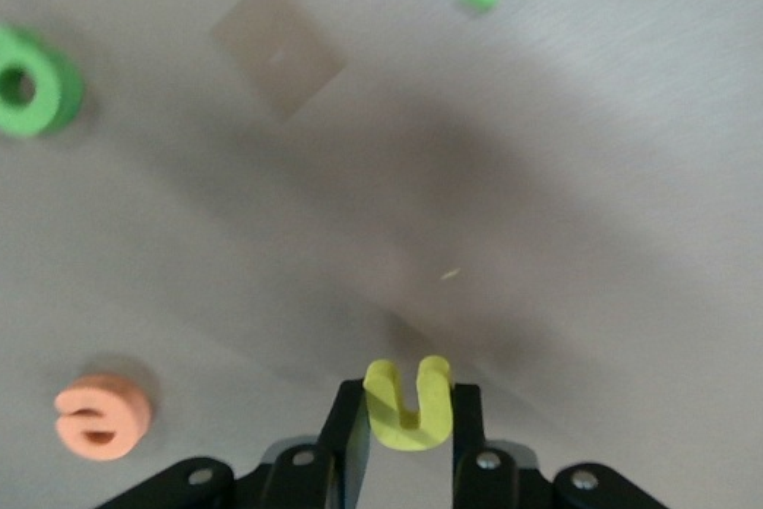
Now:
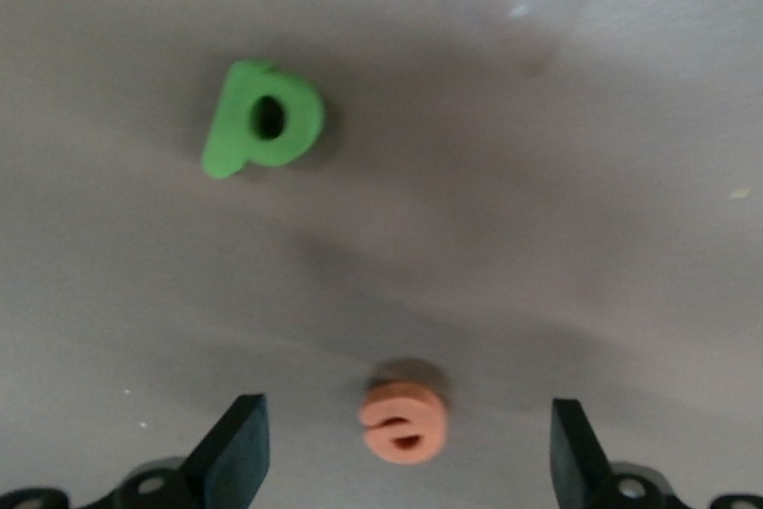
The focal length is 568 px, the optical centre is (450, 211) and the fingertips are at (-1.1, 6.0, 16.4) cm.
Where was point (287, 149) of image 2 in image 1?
[27, 122]
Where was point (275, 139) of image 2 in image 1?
[18, 109]
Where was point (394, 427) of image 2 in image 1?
[87, 419]
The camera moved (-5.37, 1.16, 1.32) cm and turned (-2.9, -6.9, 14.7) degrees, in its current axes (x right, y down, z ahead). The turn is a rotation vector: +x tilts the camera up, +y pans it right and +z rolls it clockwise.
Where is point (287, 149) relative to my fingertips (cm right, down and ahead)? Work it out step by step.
Match in image 1: (27, 122)
Lens distortion: small
Corrected for the turn = (27, 122) rotated by (2.9, 6.9, -14.7) degrees = (112, 195)
Parallax in x = 112 − 287 = -175 px
Pixels from centre = 112 − 450 = -338 px
Depth = (focal length × move right − pixels from centre × move ahead) ÷ parallax = (568 × (-5.37) − (-338) × 1.32) ÷ (-175) = (-3050.16 − (-446.16)) ÷ (-175) = -2604 ÷ (-175) = 14.9 cm
Right of the camera = (x − centre x) × depth ÷ focal length = (287 − 450) × 14.9 ÷ 568 = -4.3 cm
Down from the camera = (y − centre y) × depth ÷ focal length = (149 − 211) × 14.9 ÷ 568 = -1.6 cm
Offset = (right, down, depth) − fingertips = (-4.3, -1.6, 14.9) − (-1.1, 6.0, 16.4) = (-3.2, -7.6, -1.5) cm
Would the fingertips close on that exact spot? no
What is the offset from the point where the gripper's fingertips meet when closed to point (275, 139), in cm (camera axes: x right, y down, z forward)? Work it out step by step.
Match in image 1: (18, 109)
Lens distortion: small
Corrected for the turn = (18, 109) rotated by (2.9, 6.9, -14.7) degrees = (101, 185)
Parallax in x = 101 − 275 = -174 px
Pixels from centre = 101 − 450 = -349 px
Depth = (focal length × move right − pixels from centre × move ahead) ÷ parallax = (568 × (-5.37) − (-349) × 1.32) ÷ (-174) = (-3050.16 − (-460.68)) ÷ (-174) = -2589.48 ÷ (-174) = 14.9 cm
Right of the camera = (x − centre x) × depth ÷ focal length = (275 − 450) × 14.9 ÷ 568 = -4.6 cm
Down from the camera = (y − centre y) × depth ÷ focal length = (139 − 211) × 14.9 ÷ 568 = -1.9 cm
Offset = (right, down, depth) − fingertips = (-4.6, -1.9, 14.9) − (-1.1, 6.0, 16.4) = (-3.5, -7.9, -1.5) cm
Would the fingertips close on that exact spot? no
